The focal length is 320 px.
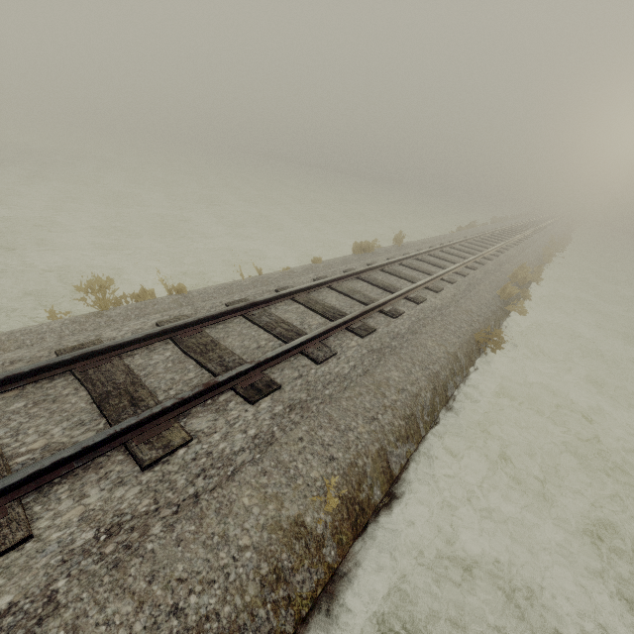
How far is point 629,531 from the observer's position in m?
5.00

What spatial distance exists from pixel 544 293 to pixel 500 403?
1141 cm

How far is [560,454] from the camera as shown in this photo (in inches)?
245

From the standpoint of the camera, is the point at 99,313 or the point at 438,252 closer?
the point at 99,313

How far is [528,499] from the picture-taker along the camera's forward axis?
5.17 meters

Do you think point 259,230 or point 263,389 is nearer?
point 263,389

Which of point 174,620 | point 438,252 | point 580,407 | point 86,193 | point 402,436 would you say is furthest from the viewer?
point 86,193

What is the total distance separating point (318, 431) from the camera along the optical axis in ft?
13.8

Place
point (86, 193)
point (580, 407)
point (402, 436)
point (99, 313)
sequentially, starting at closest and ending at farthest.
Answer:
point (402, 436) < point (99, 313) < point (580, 407) < point (86, 193)

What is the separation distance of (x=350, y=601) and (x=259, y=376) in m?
2.77

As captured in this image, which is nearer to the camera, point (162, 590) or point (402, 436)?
point (162, 590)

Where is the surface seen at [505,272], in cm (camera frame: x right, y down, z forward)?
(813, -190, 1365)

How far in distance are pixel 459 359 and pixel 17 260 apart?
12.0 metres

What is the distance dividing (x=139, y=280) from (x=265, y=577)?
8.85 m

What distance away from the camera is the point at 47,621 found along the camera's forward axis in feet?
7.41

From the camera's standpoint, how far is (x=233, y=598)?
2600 mm

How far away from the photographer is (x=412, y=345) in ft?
21.9

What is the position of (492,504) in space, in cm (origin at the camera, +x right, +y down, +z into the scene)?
(275, 294, 496)

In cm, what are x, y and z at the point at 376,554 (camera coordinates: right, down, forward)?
(72, 285, 381)

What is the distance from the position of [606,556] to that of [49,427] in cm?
749

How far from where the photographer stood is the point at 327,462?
3.82 metres
